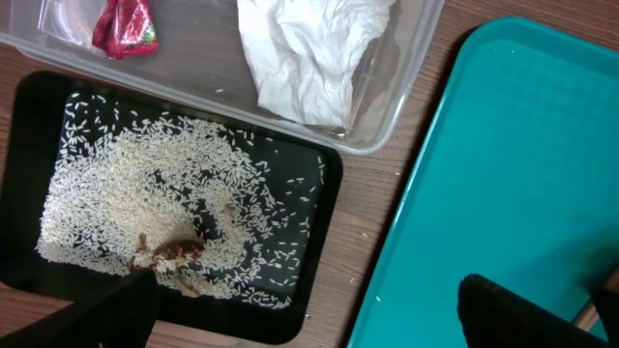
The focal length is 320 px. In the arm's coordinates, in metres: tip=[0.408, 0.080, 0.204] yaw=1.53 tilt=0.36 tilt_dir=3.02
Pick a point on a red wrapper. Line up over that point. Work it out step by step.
Red wrapper: at (123, 34)
Spot straight below the gripper: (302, 189)
Gap right in the image ≈ -0.152 m
Gap up in the image ≈ 0.134 m
Image right, in the arm's axes = (cos(yaw), sin(yaw)) = (cos(1.53), sin(1.53)) = (0.041, 0.999)
Image up, in the arm's axes = (-sin(yaw), cos(yaw)) = (-0.999, 0.041)
Move = gap right × image right + gap up × image up = -0.152 × (0.041, 0.999) + 0.134 × (-0.999, 0.041) = (-0.140, -0.146) m
New position = tip + move = (0.408, 0.080) + (-0.140, -0.146) = (0.268, -0.066) m
Length of the move = √((-0.140)² + (-0.146)²) = 0.202 m
Lined up before moving (within 0.02 m)? 0.202 ≥ 0.02, so no
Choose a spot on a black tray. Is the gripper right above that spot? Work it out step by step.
Black tray: at (228, 317)
Spot straight below the gripper: (302, 189)
Gap right in the image ≈ -0.075 m
Gap up in the image ≈ -0.131 m
Image right, in the arm's axes = (cos(yaw), sin(yaw)) = (cos(1.53), sin(1.53)) = (0.041, 0.999)
Image up, in the arm's axes = (-sin(yaw), cos(yaw)) = (-0.999, 0.041)
Move = gap right × image right + gap up × image up = -0.075 × (0.041, 0.999) + (-0.131) × (-0.999, 0.041) = (0.128, -0.080) m
New position = tip + move = (0.408, 0.080) + (0.128, -0.080) = (0.536, 0.000) m
Length of the move = √(0.128² + (-0.080)²) = 0.151 m
Lined up (within 0.02 m)? 0.151 ≥ 0.02, so no
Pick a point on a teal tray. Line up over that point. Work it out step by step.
Teal tray: at (508, 213)
Spot straight below the gripper: (302, 189)
Gap right in the image ≈ 0.204 m
Gap up in the image ≈ -0.023 m
Image right, in the arm's axes = (cos(yaw), sin(yaw)) = (cos(1.53), sin(1.53)) = (0.041, 0.999)
Image up, in the arm's axes = (-sin(yaw), cos(yaw)) = (-0.999, 0.041)
Move = gap right × image right + gap up × image up = 0.204 × (0.041, 0.999) + (-0.023) × (-0.999, 0.041) = (0.031, 0.203) m
New position = tip + move = (0.408, 0.080) + (0.031, 0.203) = (0.439, 0.283) m
Length of the move = √(0.031² + 0.203²) = 0.205 m
Lined up before moving (within 0.02 m)? 0.205 ≥ 0.02, so no
